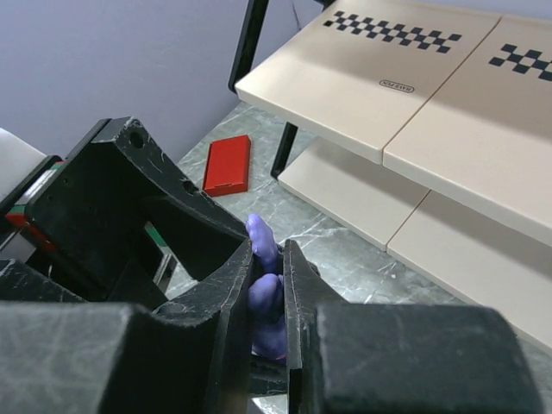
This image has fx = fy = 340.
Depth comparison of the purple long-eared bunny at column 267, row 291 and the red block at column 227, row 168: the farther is the red block.
